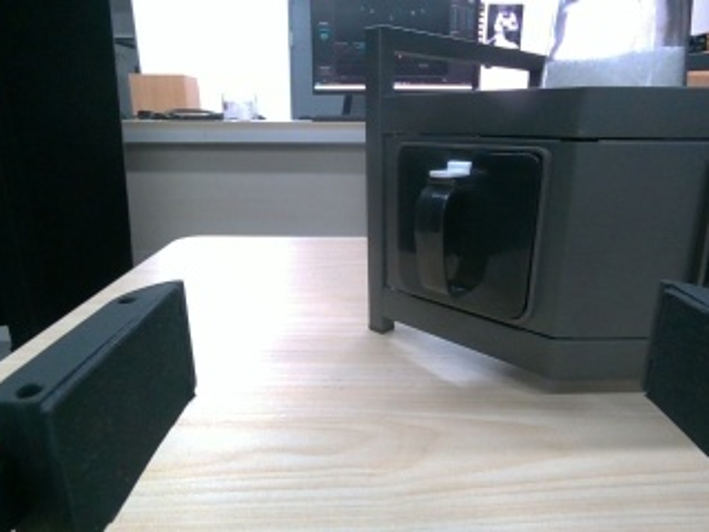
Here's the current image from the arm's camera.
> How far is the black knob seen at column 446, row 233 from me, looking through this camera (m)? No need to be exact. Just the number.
0.18
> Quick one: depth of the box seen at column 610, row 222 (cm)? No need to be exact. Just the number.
17
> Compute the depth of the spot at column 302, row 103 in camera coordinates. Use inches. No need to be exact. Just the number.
132
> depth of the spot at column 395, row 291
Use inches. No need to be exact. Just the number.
9
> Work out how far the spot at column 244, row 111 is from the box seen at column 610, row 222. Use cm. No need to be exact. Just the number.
167
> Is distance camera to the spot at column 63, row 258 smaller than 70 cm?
no
